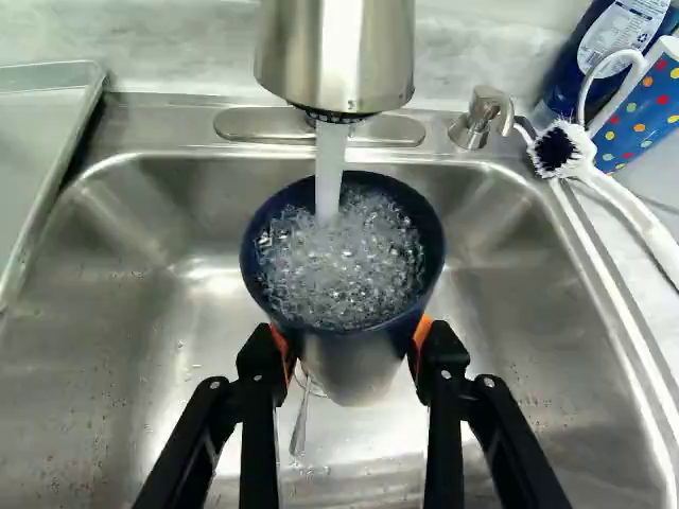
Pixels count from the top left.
In camera coordinates, the sink at (x=127, y=317) has a depth of 31.5 cm.
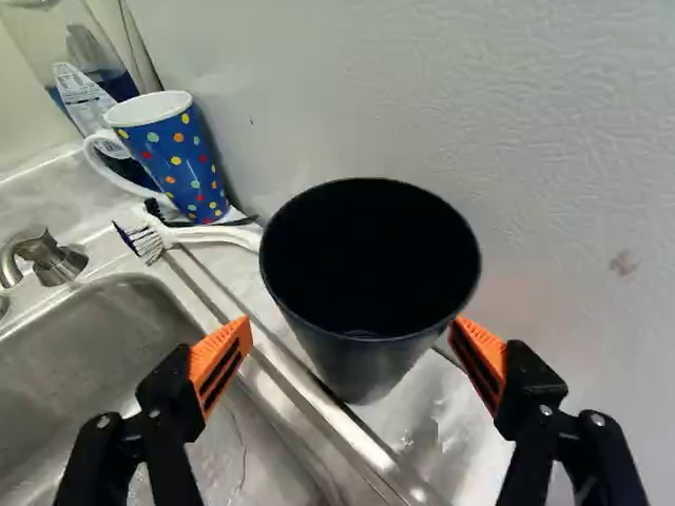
In camera coordinates, the black cup at (x=364, y=369) has a depth of 10.4 cm.
